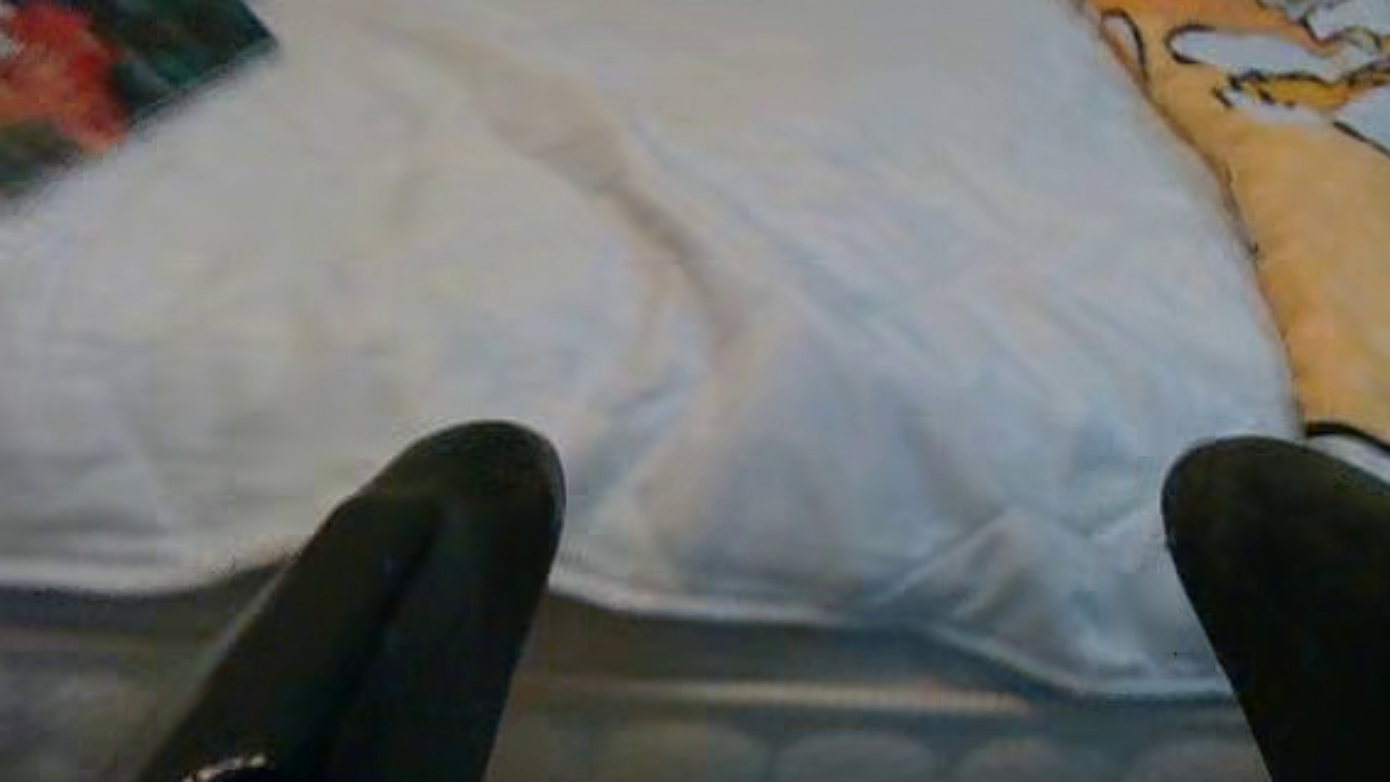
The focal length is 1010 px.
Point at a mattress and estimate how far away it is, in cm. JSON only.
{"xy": [712, 158], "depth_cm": 50.9}
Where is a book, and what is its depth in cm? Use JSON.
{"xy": [116, 20], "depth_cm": 47.7}
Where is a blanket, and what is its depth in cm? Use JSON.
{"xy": [1342, 15], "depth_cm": 78.8}
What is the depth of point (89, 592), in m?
0.379
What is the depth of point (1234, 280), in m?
0.455
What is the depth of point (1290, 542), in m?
0.081
